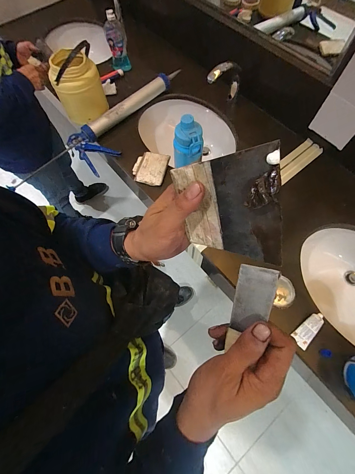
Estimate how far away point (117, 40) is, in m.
0.94
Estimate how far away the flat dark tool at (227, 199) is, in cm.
21.6
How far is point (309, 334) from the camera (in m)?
0.61
